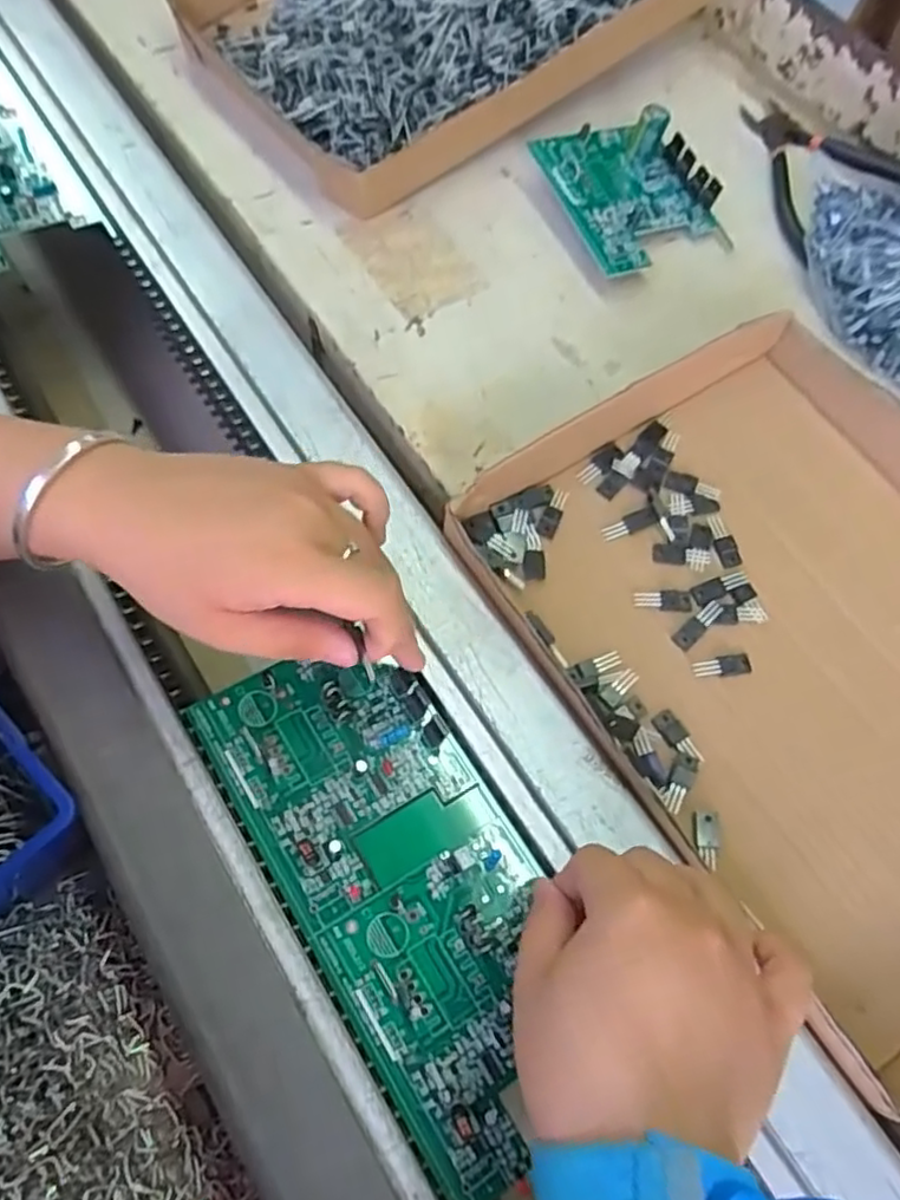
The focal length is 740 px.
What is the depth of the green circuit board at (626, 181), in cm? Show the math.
Opposite edges: (579, 239), (719, 180)
Actual size ≈ 9.3 cm
Size in the image = √((719 − 579)² + (239 − 180)²) = 152 px
Depth = focal length × actual size / size in the image = 740 × 9.3 / 152 = 45.3 cm
